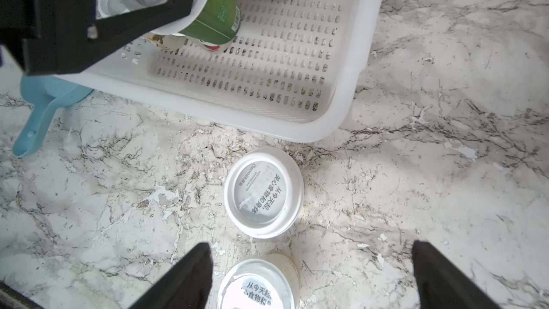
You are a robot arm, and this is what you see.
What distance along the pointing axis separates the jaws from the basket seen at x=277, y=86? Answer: 8.9 in
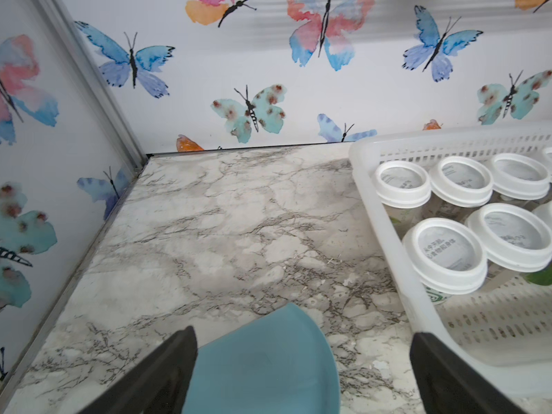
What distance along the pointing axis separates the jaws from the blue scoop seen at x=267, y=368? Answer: 2.9 in
